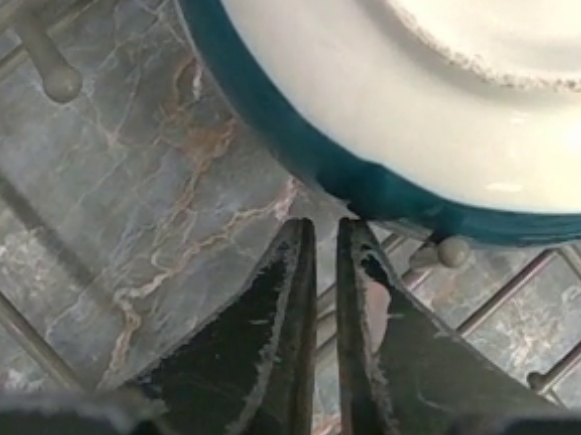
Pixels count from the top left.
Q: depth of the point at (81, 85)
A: 22.6 cm
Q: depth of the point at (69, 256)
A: 23.3 cm
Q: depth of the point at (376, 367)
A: 8.7 cm
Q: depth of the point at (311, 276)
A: 12.2 cm
